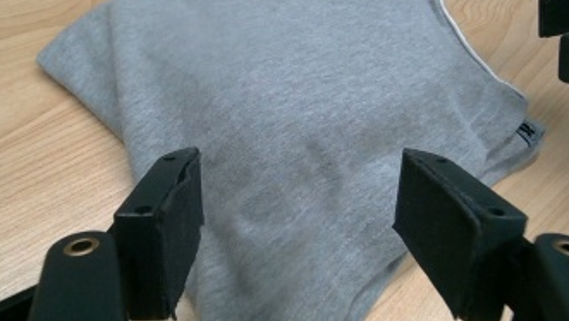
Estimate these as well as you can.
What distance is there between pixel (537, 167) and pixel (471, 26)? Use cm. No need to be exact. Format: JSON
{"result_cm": 13}

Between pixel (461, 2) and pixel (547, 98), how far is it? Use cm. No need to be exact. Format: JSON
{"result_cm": 11}

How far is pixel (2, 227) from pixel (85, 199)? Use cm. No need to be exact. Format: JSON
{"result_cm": 3}

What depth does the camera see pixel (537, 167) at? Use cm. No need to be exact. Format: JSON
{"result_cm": 22}

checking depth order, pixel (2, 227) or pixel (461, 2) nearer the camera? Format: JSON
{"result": "pixel (2, 227)"}

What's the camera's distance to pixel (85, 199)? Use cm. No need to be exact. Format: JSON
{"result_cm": 16}

